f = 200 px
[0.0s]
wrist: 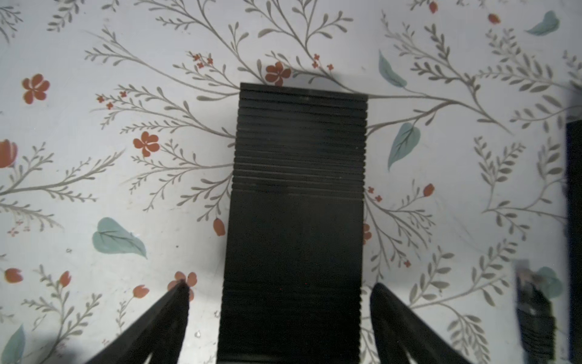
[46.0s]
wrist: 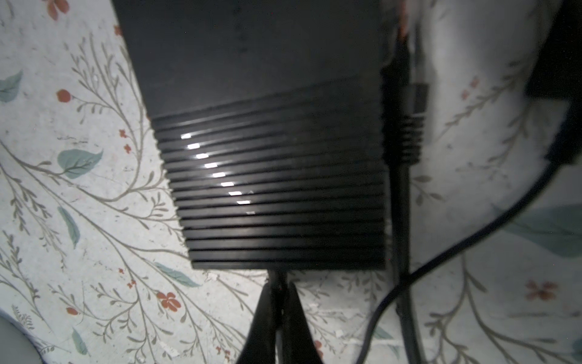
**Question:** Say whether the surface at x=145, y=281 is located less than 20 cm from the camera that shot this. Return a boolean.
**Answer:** True

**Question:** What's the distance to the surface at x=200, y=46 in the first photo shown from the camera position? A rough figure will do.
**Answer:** 13 cm

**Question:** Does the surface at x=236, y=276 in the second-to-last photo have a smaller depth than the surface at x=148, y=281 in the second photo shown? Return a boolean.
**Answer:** True

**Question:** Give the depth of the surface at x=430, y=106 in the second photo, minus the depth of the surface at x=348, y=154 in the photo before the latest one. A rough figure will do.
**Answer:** -4 cm

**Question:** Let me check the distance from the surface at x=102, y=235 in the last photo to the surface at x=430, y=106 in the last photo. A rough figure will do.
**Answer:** 17 cm

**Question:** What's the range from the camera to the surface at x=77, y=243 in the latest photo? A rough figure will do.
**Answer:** 13 cm

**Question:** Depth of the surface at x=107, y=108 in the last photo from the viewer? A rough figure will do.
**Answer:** 9 cm

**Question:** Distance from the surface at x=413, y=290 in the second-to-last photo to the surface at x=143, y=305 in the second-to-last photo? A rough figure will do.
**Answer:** 16 cm

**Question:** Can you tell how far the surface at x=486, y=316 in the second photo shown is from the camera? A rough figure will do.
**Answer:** 9 cm

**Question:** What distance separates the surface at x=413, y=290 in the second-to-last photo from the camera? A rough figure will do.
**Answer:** 12 cm

